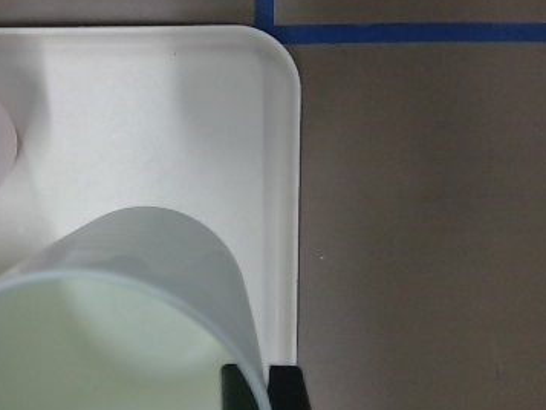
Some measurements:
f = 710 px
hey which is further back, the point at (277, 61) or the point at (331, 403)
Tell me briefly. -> Probably the point at (331, 403).
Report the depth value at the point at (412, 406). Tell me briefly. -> Close to 44.0 centimeters.
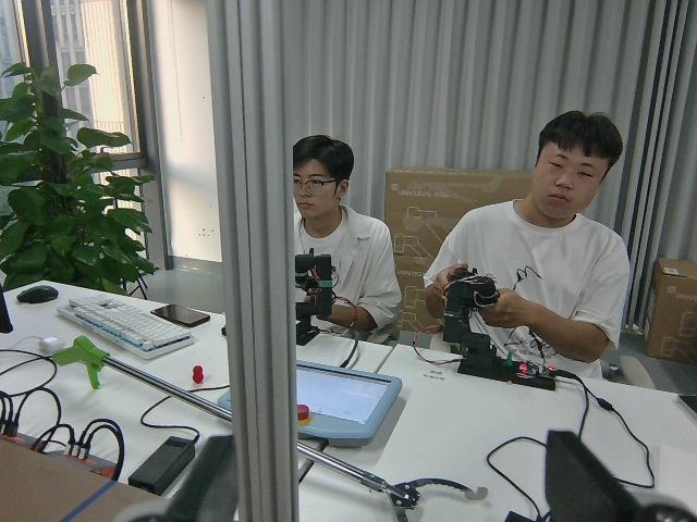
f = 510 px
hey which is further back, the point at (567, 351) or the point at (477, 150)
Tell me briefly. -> Probably the point at (477, 150).
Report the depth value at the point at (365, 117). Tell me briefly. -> Close to 339.2 centimeters.
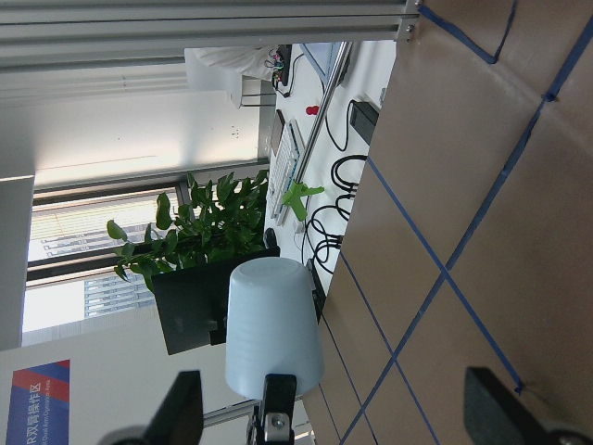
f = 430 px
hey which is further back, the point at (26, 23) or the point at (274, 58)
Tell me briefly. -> Probably the point at (274, 58).
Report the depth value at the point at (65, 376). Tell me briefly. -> Close to 243.4 centimeters.
